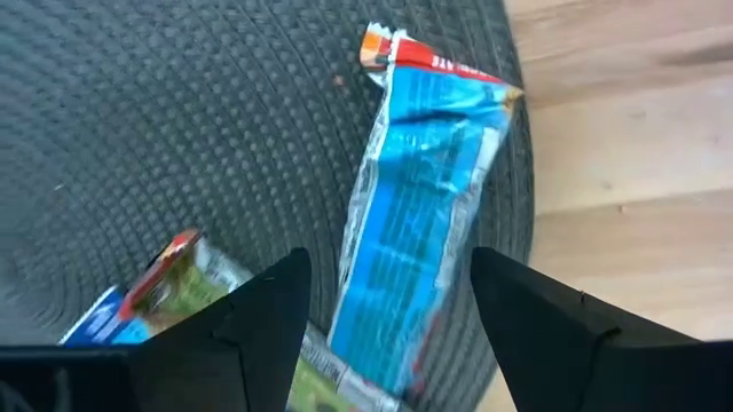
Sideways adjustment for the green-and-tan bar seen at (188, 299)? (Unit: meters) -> Left: 0.066 meters.
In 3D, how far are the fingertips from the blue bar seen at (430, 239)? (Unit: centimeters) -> 1.6 centimeters.
